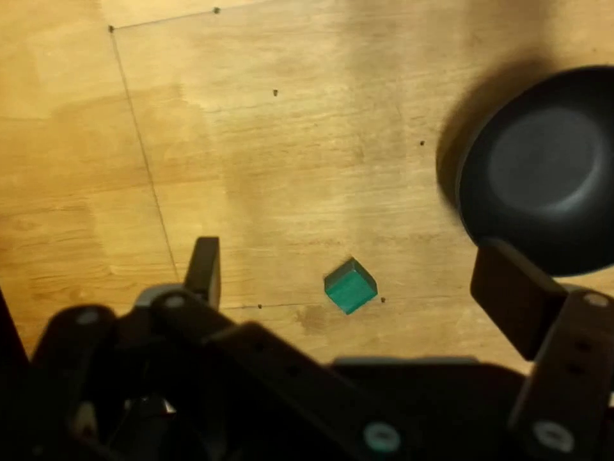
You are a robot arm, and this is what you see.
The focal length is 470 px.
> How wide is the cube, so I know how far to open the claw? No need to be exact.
5 cm.
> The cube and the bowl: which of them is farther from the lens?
The cube.
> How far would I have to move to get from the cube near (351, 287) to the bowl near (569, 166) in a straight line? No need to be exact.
25 cm.
